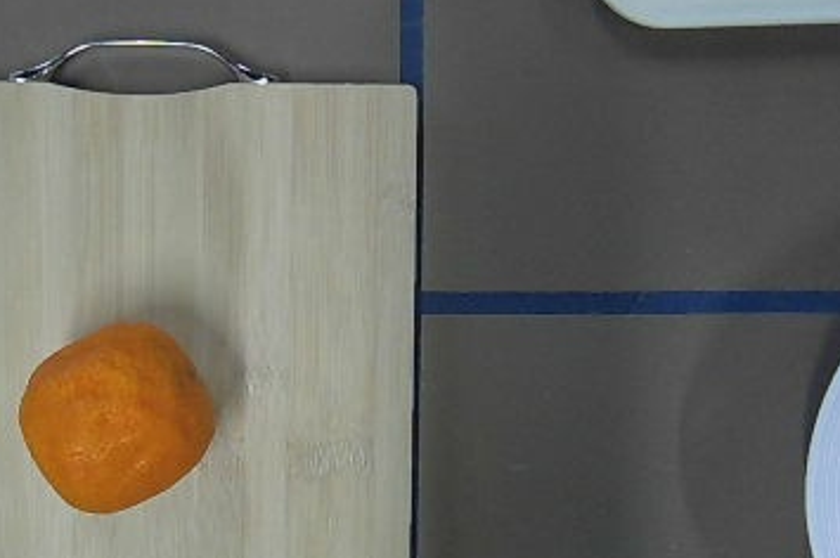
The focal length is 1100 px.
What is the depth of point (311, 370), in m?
0.483
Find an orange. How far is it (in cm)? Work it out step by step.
Location: (117, 410)
Endpoints: (33, 458), (196, 377)
Span in the image = sqrt((196 - 33)**2 + (458 - 377)**2) = 182 px
Actual span ~ 7.1 cm
Depth = focal length * actual span / span in the image = 1100 * 7.1 / 182 = 42.9 cm
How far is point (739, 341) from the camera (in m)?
0.484
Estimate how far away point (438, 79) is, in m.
0.480
